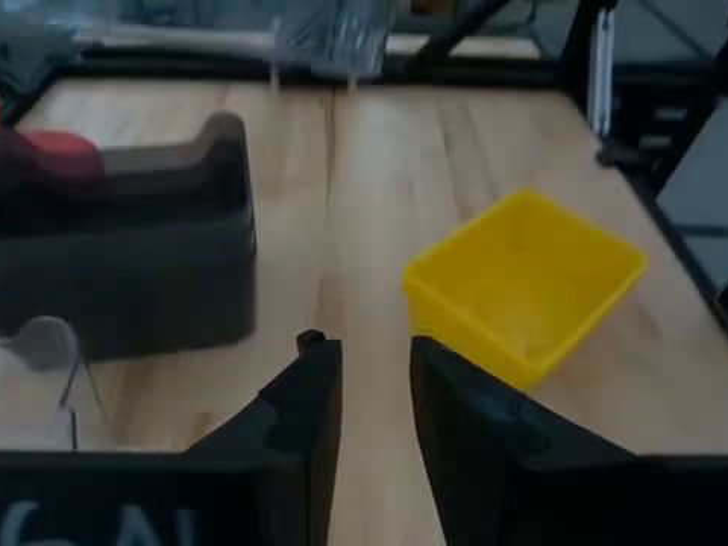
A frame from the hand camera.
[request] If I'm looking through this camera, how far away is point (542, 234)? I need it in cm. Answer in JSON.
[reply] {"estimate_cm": 42.5}
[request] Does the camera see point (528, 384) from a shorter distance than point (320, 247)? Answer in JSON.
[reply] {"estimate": true}
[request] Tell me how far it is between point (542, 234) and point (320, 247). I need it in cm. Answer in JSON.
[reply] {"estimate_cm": 19.6}
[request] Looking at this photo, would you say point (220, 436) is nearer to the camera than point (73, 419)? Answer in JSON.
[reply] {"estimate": true}
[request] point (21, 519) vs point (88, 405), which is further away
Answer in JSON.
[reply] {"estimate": "point (88, 405)"}
